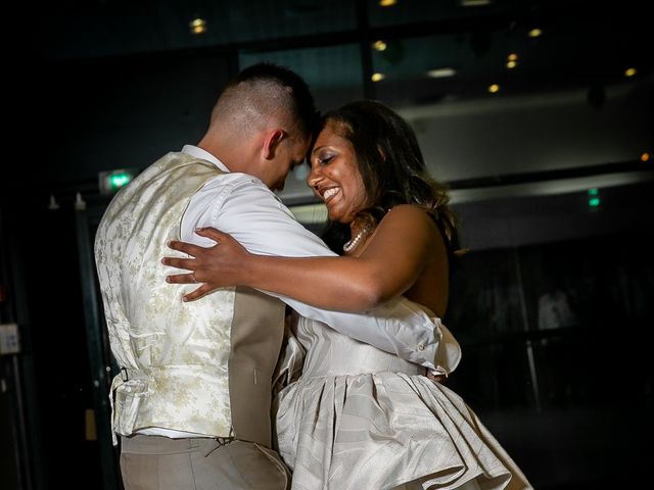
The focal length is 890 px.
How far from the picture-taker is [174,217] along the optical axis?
186cm

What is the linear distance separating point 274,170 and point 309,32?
2.55 metres

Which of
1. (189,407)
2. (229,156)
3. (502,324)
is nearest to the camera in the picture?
(189,407)

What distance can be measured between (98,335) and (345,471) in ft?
9.58

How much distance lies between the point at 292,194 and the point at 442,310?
7.62ft

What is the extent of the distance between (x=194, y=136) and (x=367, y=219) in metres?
2.46

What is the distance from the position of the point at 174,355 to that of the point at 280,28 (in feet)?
10.3

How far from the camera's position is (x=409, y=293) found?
2158 millimetres

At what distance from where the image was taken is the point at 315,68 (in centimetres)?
455

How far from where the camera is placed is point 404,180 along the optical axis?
2.33m

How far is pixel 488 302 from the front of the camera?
14.7ft

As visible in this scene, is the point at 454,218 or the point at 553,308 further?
the point at 553,308

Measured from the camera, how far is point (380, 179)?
232 centimetres

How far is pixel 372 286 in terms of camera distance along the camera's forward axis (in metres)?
1.75

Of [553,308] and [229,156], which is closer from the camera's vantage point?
[229,156]

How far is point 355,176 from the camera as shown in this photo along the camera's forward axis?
2.36 m

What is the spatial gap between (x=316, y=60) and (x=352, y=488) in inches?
122

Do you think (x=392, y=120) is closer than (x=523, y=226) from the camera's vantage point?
Yes

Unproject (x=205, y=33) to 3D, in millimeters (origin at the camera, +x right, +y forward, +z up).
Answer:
(-632, 4648, 1107)

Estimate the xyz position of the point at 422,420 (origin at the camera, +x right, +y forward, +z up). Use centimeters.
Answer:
(20, 189, -37)

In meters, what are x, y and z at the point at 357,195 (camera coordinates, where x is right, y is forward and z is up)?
(0.08, 2.36, 0.13)

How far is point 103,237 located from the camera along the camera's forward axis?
197 centimetres

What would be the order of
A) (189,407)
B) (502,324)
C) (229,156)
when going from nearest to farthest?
1. (189,407)
2. (229,156)
3. (502,324)
